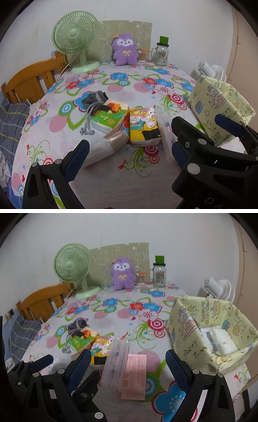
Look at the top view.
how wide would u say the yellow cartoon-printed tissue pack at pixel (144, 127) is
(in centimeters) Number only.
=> 5
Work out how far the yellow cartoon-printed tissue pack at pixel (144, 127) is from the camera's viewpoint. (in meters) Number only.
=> 0.17
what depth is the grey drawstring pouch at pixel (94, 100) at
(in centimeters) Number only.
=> 21
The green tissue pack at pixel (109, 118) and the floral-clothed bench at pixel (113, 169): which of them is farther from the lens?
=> green tissue pack
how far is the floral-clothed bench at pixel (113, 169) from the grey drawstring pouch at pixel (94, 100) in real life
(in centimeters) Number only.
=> 15
